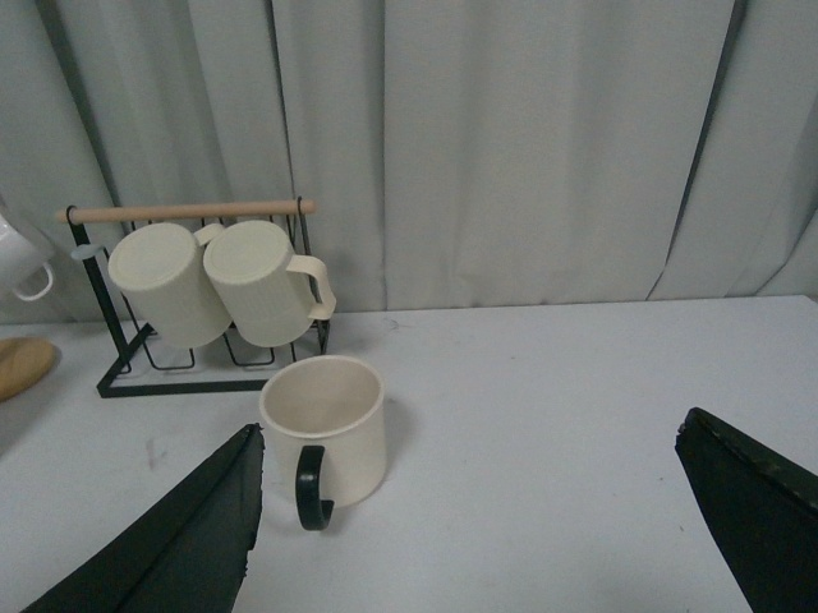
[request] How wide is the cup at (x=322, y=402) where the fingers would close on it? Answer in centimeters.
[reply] Approximately 8.3 cm.
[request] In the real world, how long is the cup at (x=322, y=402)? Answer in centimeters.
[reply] Approximately 12.1 cm.
